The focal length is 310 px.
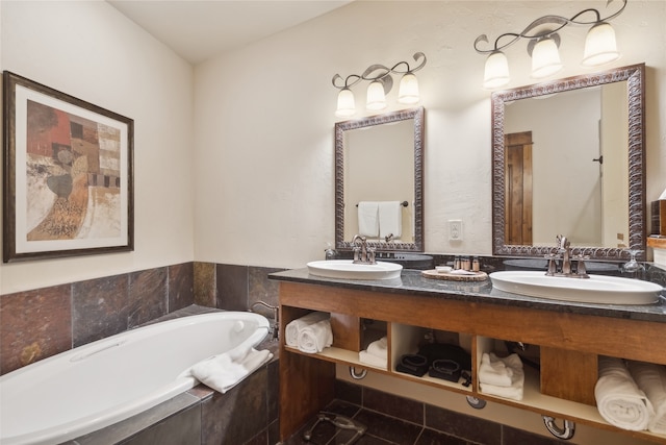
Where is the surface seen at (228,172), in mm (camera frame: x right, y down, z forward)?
(-834, -398, 2484)

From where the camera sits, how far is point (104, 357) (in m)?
1.69

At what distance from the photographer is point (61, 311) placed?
169cm

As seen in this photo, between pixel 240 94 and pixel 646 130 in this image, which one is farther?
pixel 240 94

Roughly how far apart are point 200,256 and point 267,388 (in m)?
1.44

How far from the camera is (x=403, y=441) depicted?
1620 mm

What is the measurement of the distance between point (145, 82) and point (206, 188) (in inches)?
33.8

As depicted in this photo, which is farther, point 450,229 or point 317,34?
point 317,34

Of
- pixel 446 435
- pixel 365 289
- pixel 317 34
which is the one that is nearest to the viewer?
pixel 365 289

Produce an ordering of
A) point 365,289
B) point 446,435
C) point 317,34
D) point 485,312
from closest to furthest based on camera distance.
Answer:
point 485,312 < point 365,289 < point 446,435 < point 317,34

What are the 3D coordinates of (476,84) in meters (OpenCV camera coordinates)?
(0.75, -0.72, 1.63)

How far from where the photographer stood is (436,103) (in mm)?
1730

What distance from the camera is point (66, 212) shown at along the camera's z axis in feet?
5.74

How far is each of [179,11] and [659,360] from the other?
2896 millimetres

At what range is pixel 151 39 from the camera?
230cm

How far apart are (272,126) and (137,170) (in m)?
0.99

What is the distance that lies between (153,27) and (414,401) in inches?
118

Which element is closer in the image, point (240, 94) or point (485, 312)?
point (485, 312)

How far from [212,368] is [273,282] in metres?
0.92

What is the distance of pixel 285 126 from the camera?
2.22 meters

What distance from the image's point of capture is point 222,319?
216 cm

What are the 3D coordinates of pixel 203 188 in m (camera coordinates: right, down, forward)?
(-1.09, -0.29, 2.62)

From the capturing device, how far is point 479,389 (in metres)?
1.17
